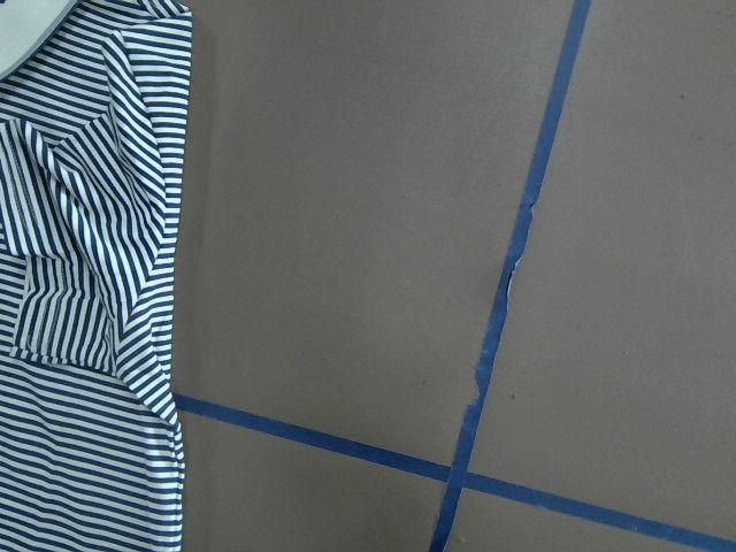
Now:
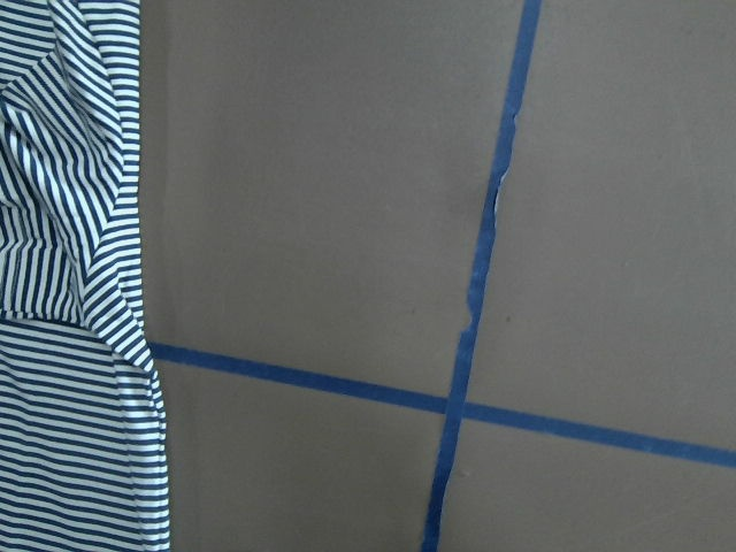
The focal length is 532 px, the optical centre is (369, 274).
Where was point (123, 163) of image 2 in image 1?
[164, 226]
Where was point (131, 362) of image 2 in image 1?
[158, 415]
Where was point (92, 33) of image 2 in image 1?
[145, 105]
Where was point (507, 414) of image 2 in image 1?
[506, 486]
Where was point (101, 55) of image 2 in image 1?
[152, 125]
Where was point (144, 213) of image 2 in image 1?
[179, 272]
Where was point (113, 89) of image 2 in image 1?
[160, 156]
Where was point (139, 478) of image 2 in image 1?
[156, 525]
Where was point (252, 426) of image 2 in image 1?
[265, 479]
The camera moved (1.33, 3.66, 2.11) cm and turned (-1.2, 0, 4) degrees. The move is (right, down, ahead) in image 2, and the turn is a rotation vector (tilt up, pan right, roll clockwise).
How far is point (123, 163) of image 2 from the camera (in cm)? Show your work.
Match in image 1: (164, 226)
Lens distortion: small
Without the rotation = (164, 226) rotated by (1.2, 0, -4) degrees = (160, 229)
Parallax in y = 229 − 163 = 66 px
Pixels from centre = 229 − 274 = -45 px
Depth = (focal length × move down − pixels from centre × move ahead) ÷ parallax = (532 × 3.66 − (-45) × 2.11) ÷ 66 = (1947.12 − (-94.95)) ÷ 66 = 2042.07 ÷ 66 = 30.9 cm
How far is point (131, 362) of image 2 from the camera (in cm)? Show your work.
Match in image 1: (158, 415)
Lens distortion: small
Without the rotation = (158, 415) rotated by (1.2, 0, -4) degrees = (169, 417)
Parallax in y = 417 − 362 = 55 px
Pixels from centre = 417 − 274 = 143 px
Depth = (focal length × move down − pixels from centre × move ahead) ÷ parallax = (532 × 3.66 − 143 × 2.11) ÷ 55 = (1947.12 − 301.73) ÷ 55 = 1645.39 ÷ 55 = 29.9 cm
